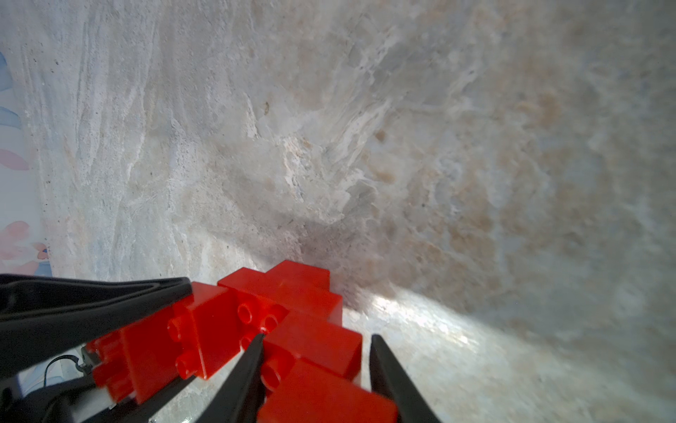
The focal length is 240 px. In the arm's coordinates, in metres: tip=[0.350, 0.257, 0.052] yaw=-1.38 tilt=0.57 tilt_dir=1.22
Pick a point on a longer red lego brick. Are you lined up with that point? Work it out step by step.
Longer red lego brick: pixel (308, 338)
Where the gripper would land: (359, 299)
Offset right in the image ≈ 0.000 m
Offset up in the image ≈ 0.011 m (measured in the arm's xy plane; from this camera angle, the point appears below the landing spot)
Image right, in the arm's axes = (cos(yaw), sin(yaw)) = (cos(-1.38), sin(-1.38)) = (0.190, -0.982)
Image up, in the arm's axes = (-sin(yaw), cos(yaw)) = (0.982, 0.190)
Move = offset right × image right + offset up × image up = 0.000 × (0.190, -0.982) + 0.011 × (0.982, 0.190) = (0.011, 0.002) m
Goal = tip + move = (0.350, 0.257) + (0.011, 0.002) = (0.361, 0.259) m
Distance to move = √(0.011² + 0.002²) = 0.011 m
Lined up (within 0.02 m)? 0.011 < 0.02, so yes
